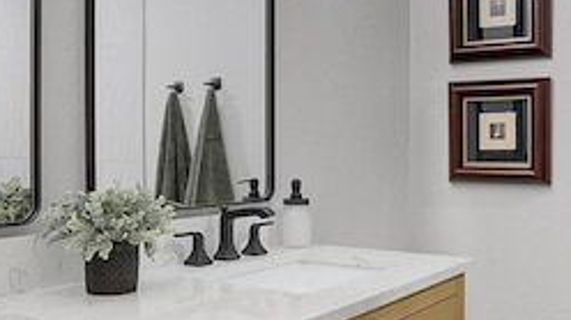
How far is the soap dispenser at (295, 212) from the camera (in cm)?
208.4
